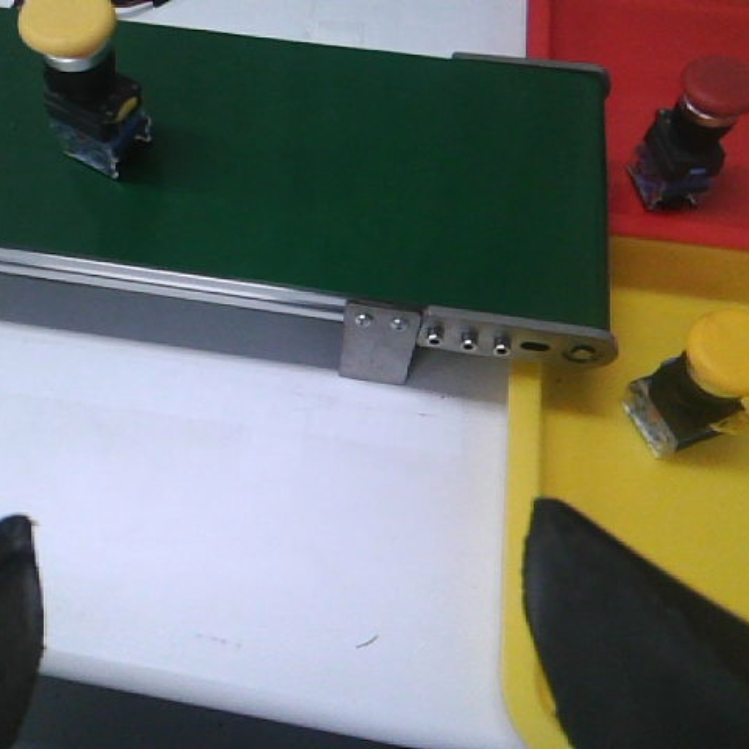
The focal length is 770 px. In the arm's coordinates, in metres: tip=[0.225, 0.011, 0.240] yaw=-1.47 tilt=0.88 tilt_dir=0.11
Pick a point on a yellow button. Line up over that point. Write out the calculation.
Yellow button: pixel (734, 347)
Spot straight below the gripper: (303, 715)
Error right in the picture ≈ 0.176 m
Error up in the picture ≈ 0.126 m
Picture right, in the arm's axes = (cos(yaw), sin(yaw)) = (cos(-1.47), sin(-1.47)) = (0.101, -0.995)
Picture up, in the arm's axes = (-sin(yaw), cos(yaw)) = (0.995, 0.101)
Move = error right × picture right + error up × picture up = 0.176 × (0.101, -0.995) + 0.126 × (0.995, 0.101) = (0.143, -0.162) m
Target = tip + move = (0.225, 0.011) + (0.143, -0.162) = (0.368, -0.151) m
Distance to move = √(0.143² + (-0.162)²) = 0.216 m
Lined up before moving (within 0.02 m)? 0.216 ≥ 0.02, so no
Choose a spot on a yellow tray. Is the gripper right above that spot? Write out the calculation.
Yellow tray: pixel (698, 511)
Spot straight below the gripper: (303, 715)
Error right in the picture ≈ 0.182 m
Error up in the picture ≈ 0.083 m
Picture right, in the arm's axes = (cos(yaw), sin(yaw)) = (cos(-1.47), sin(-1.47)) = (0.101, -0.995)
Picture up, in the arm's axes = (-sin(yaw), cos(yaw)) = (0.995, 0.101)
Move = error right × picture right + error up × picture up = 0.182 × (0.101, -0.995) + 0.083 × (0.995, 0.101) = (0.101, -0.173) m
Target = tip + move = (0.225, 0.011) + (0.101, -0.173) = (0.326, -0.162) m
Distance to move = √(0.101² + (-0.173)²) = 0.200 m
Lined up (within 0.02 m)? 0.200 ≥ 0.02, so no
